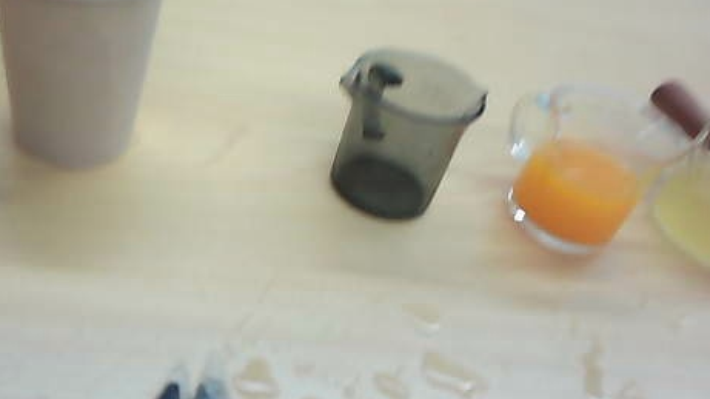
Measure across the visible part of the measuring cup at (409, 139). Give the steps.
Real size ≈ 4.8 cm
Endpoints: (352, 106), (449, 162)
Size in pixels = √((449 - 352)² + (162 - 106)²) = 112 px
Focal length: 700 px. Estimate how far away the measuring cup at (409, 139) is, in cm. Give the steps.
Depth = focal length · real size / size in pixels = 700 · 4.8 / 112 = 30.0 cm
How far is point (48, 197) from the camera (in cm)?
29.1
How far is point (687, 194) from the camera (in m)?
0.339
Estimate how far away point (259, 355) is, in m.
0.249
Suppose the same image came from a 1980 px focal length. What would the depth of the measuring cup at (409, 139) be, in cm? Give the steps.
Depth = focal length · real size / size in pixels = 1980 · 4.8 / 112 = 84.9 cm
